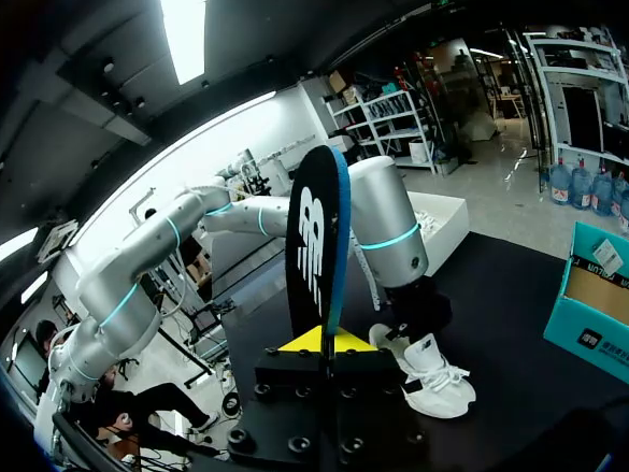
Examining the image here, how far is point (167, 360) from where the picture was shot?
2257mm

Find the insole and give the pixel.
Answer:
[317,248]

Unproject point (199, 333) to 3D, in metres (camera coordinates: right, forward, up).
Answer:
(-1.024, 1.668, -0.842)

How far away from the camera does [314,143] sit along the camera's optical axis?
4740mm

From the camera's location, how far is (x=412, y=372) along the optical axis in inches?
13.57

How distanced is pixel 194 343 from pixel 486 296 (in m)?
2.102

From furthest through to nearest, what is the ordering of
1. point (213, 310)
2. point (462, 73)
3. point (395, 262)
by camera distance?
1. point (462, 73)
2. point (213, 310)
3. point (395, 262)

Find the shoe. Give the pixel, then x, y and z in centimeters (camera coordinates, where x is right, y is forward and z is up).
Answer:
(434, 375), at (22.2, 31.9, -26.1)

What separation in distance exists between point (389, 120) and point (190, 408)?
4979 millimetres

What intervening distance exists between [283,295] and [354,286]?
1.058 ft

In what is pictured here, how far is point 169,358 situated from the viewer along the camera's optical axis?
228.2cm

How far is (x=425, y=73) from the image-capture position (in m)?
2.352

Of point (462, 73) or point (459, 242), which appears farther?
point (462, 73)

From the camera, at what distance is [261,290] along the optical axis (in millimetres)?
1047

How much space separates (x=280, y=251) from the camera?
133.7 centimetres

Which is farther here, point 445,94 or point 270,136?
point 270,136

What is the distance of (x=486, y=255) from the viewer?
575mm

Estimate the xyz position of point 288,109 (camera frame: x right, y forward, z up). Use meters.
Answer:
(-0.615, 4.500, 2.851)

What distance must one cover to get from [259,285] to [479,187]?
2738 mm
